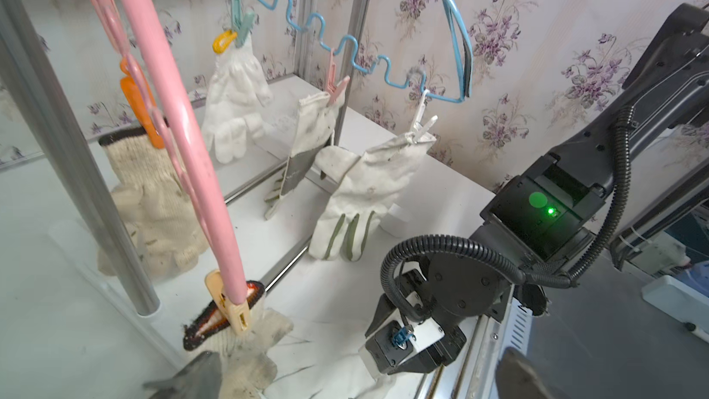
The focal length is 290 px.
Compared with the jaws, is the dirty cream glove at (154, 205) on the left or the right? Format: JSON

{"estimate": "left"}

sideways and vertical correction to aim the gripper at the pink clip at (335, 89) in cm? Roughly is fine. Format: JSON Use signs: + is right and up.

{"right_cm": -4, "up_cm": 3}

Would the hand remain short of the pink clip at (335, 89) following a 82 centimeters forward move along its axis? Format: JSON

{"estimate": false}

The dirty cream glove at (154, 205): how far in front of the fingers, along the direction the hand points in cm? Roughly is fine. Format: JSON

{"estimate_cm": 20}

